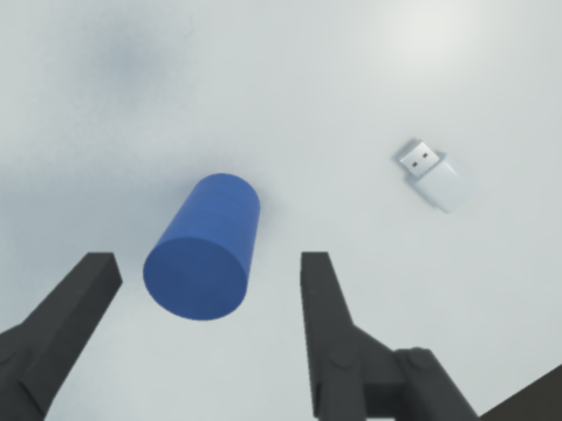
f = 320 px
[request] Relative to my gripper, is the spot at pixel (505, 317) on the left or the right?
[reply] The answer is right.
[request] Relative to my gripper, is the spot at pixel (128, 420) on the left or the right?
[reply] The answer is left.
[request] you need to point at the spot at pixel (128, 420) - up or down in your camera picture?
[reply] Down in the wrist-cam view.
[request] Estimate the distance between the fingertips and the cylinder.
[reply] Estimated at 0.2 in.
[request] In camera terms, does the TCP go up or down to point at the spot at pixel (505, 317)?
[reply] Go down.
